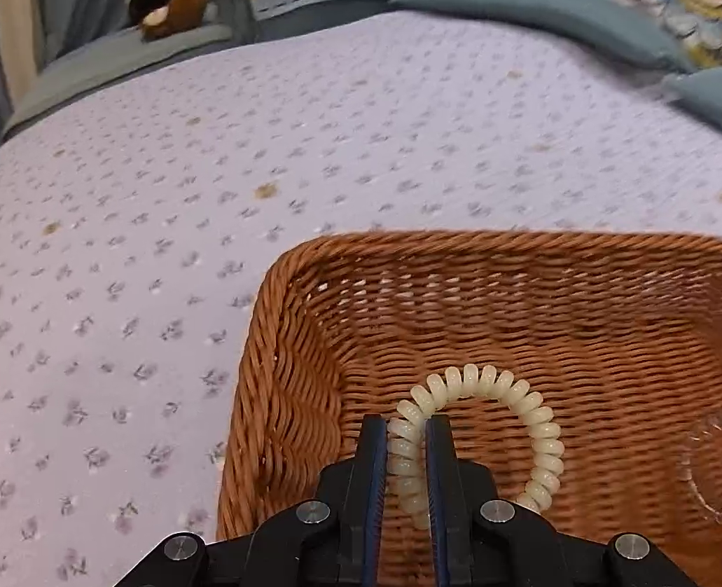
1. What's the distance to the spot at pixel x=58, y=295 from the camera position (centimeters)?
27 centimeters or so.
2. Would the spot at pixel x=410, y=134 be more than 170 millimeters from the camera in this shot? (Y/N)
Y.
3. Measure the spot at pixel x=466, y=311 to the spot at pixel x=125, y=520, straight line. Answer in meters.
About 0.20 meters.
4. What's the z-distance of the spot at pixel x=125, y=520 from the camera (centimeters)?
I'd say 16 centimeters.
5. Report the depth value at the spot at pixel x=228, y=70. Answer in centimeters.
63 centimeters or so.
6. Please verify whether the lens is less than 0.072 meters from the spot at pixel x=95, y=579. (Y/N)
N.
